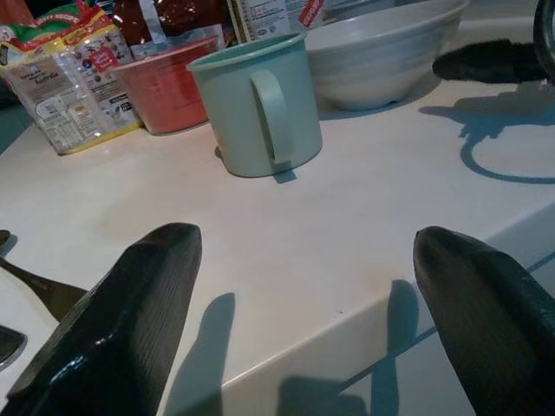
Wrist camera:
I'm trying to figure out how much farther back pixel (x=453, y=64) is than pixel (x=225, y=381). Any idea?
(A) 5.8 centimetres (B) 11.9 centimetres
B
Which is the far one, pixel (x=72, y=285) or pixel (x=326, y=144)?
(A) pixel (x=326, y=144) (B) pixel (x=72, y=285)
A
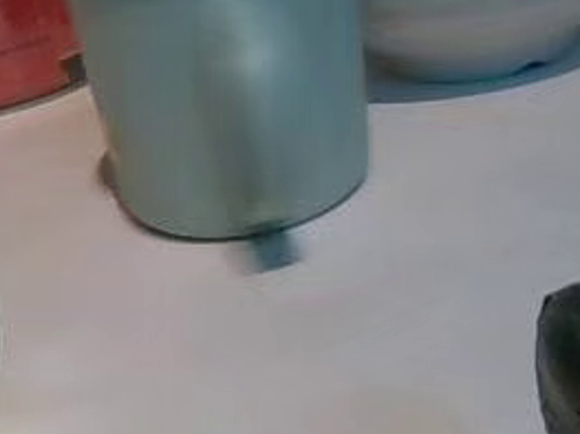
I'm trying to figure out how much farther back pixel (x=578, y=98) is than pixel (x=181, y=177). Any idea?
(A) 6.0 centimetres (B) 11.3 centimetres
A
Which is the far one, pixel (x=384, y=421) or pixel (x=570, y=415)?
(A) pixel (x=384, y=421) (B) pixel (x=570, y=415)
A
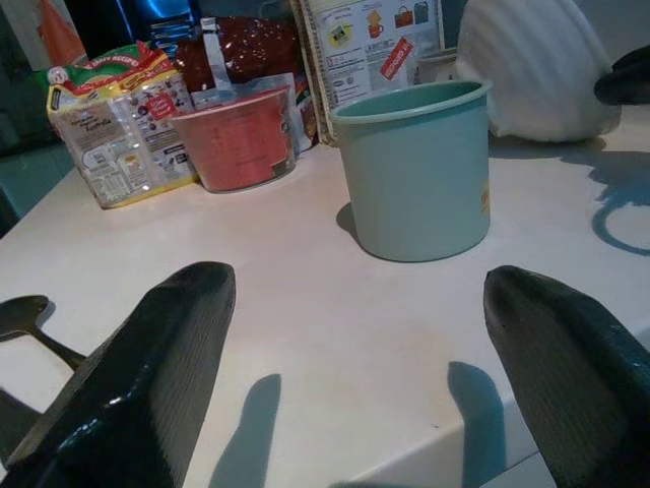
I'm trying to figure out how much farther back pixel (x=224, y=220) is than pixel (x=395, y=384). Any idea?
(A) 20.8 centimetres (B) 44.0 centimetres
A
Which is the far one, pixel (x=102, y=59) or pixel (x=180, y=350)?
(A) pixel (x=102, y=59) (B) pixel (x=180, y=350)
A
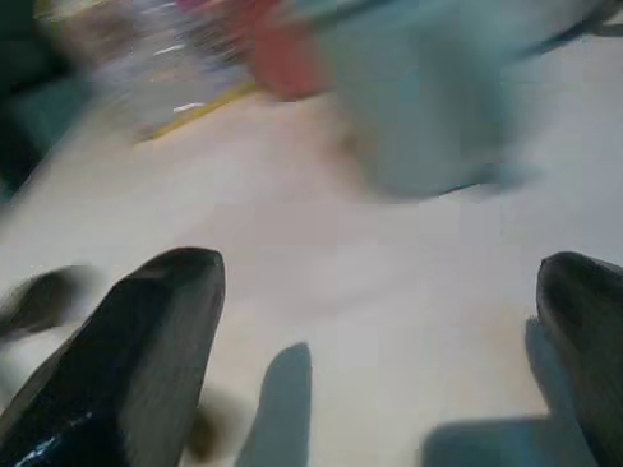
I'm trying to figure out how much farther back pixel (x=30, y=329) is than pixel (x=416, y=132). Any idea?
(A) 3.6 centimetres (B) 5.1 centimetres
B
Which is the far one, pixel (x=472, y=189) or pixel (x=123, y=84)?
(A) pixel (x=123, y=84) (B) pixel (x=472, y=189)
A
